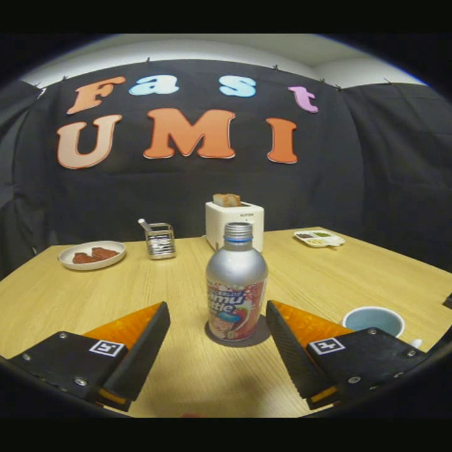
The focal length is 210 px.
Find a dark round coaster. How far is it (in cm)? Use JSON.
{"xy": [238, 340], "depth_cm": 22.3}
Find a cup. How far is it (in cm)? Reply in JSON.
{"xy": [374, 319], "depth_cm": 14.1}
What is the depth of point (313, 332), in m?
0.092
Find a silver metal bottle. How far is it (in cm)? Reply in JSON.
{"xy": [236, 285], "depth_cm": 18.9}
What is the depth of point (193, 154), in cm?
69.2
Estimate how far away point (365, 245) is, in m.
0.521
